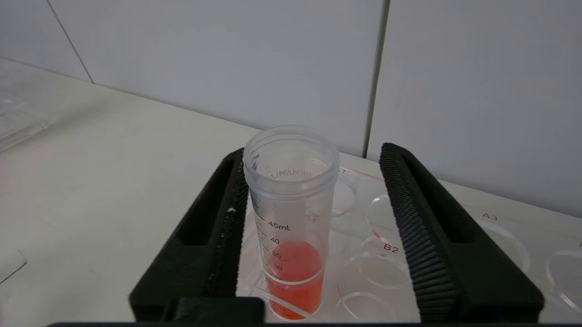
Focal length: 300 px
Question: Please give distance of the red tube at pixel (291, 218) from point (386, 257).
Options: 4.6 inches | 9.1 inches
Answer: 4.6 inches

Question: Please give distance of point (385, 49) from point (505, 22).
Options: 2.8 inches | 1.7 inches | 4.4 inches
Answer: 2.8 inches

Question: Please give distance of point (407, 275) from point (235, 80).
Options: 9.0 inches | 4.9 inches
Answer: 9.0 inches

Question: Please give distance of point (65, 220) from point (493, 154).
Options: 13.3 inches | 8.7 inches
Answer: 13.3 inches

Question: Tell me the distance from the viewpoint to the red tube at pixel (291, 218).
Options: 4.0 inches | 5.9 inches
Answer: 4.0 inches

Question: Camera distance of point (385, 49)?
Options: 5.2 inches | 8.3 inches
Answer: 8.3 inches

